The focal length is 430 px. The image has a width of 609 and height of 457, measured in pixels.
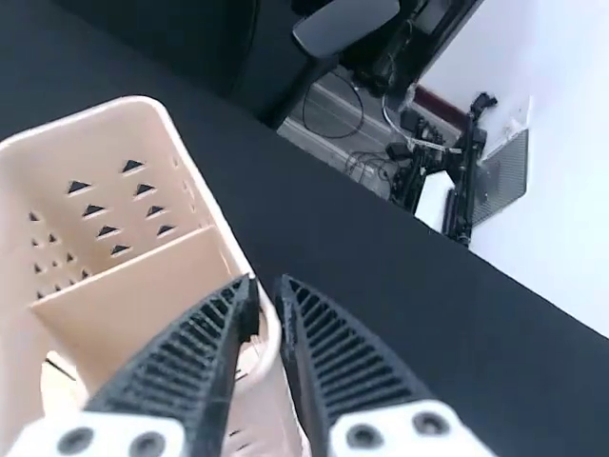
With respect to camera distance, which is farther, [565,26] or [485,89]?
[485,89]

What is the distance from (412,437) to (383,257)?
1.014 feet

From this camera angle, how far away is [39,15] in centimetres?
39.5

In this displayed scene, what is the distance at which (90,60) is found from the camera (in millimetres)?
388

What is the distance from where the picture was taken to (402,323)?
1.159 feet

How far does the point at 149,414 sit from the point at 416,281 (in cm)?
32.3

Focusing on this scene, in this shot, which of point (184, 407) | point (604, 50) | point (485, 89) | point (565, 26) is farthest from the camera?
point (485, 89)

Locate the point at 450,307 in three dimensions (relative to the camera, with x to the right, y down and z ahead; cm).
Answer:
(13.0, 7.3, 37.4)

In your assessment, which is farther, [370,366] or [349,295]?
[349,295]

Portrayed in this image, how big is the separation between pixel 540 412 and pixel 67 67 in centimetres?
49.3

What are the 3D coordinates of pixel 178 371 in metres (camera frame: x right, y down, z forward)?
(-0.025, 0.031, 0.091)

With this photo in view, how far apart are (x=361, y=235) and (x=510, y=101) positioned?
3.416ft

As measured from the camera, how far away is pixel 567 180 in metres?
0.85

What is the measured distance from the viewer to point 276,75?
535 mm

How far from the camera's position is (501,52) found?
4.029 ft

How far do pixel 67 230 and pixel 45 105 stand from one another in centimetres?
19.2

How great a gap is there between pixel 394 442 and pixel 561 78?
3.885 ft

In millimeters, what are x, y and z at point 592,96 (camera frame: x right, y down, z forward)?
(605, -262, 893)

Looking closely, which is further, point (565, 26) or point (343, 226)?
point (565, 26)

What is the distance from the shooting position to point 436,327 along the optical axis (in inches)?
14.18

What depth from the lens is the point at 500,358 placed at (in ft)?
1.20

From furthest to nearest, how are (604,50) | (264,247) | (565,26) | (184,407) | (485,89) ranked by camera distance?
(485,89) → (565,26) → (604,50) → (264,247) → (184,407)

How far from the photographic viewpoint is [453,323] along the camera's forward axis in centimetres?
36.7
